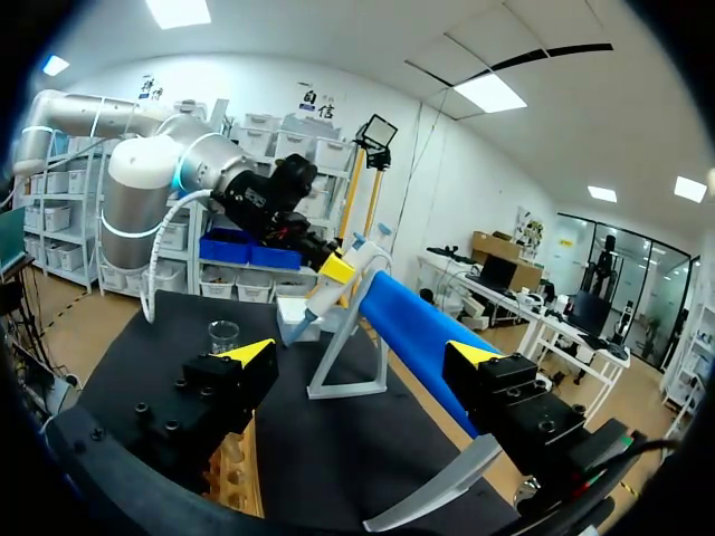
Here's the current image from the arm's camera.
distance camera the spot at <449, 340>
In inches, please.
Roughly 7.9 in.
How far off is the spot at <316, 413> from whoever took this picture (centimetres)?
Close to 35.3 cm.
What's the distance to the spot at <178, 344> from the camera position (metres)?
It's about 0.391 m away.
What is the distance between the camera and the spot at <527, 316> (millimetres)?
1317 mm from the camera.
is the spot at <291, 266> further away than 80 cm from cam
Yep
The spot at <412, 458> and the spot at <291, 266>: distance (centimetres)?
About 168.6 cm.
